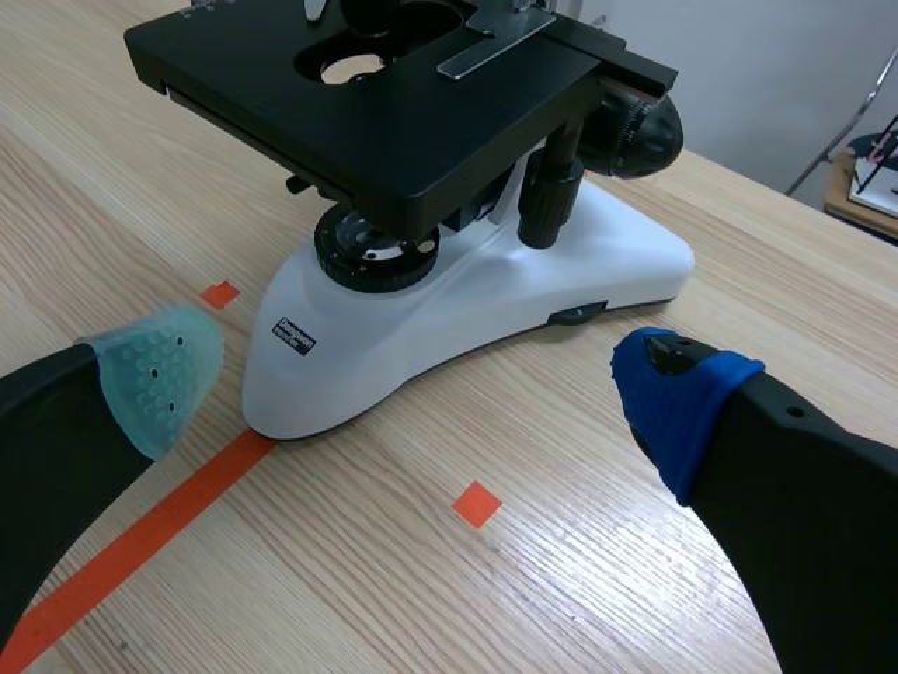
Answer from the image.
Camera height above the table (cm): 28.6
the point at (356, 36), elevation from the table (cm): 18.5
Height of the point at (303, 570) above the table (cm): 0.0
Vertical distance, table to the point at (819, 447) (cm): 22.4
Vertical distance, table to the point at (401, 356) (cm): 4.4
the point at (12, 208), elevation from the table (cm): 0.0
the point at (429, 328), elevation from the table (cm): 5.5
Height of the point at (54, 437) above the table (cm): 20.8
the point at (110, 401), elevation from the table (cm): 20.3
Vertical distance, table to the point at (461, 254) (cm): 7.2
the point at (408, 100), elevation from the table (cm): 18.5
